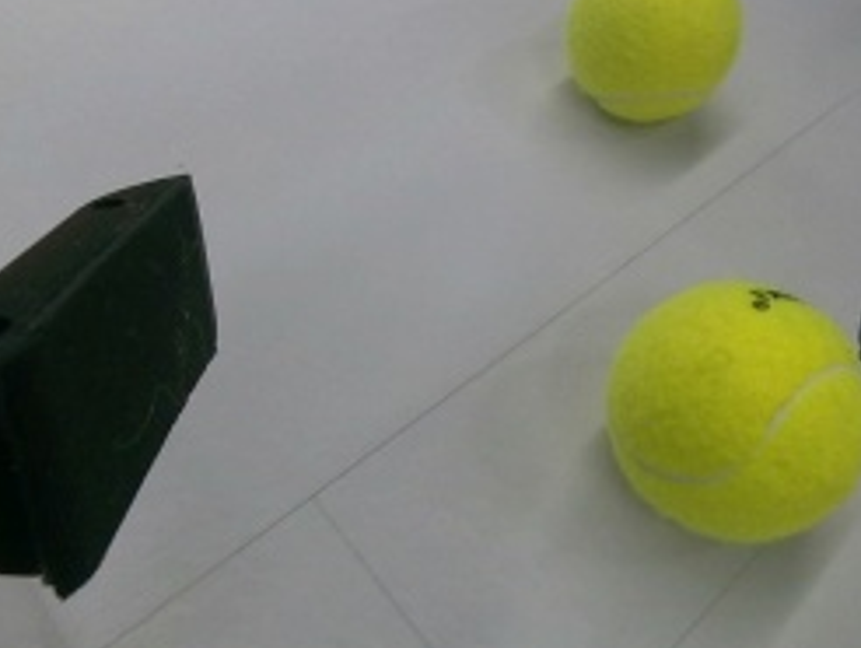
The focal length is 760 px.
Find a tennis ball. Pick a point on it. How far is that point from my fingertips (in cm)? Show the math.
Where the fingertips would meet: pixel (523, 247), depth ≈ 10.8 cm
Tennis ball: pixel (740, 387), depth ≈ 17.1 cm
Ahead = object depth − fingertip depth = 17.1 − 10.8 = 6.3 cm
Right of the fingertips ≈ 5.2 cm
Down from the fingertips ≈ 2.9 cm
Total distance = √(ahead² + right² + down²) = √(6.3² + 5.2² + 2.9²) = 8.7 cm
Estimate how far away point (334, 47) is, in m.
0.33
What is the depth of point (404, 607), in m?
0.19
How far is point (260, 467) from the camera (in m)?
0.21
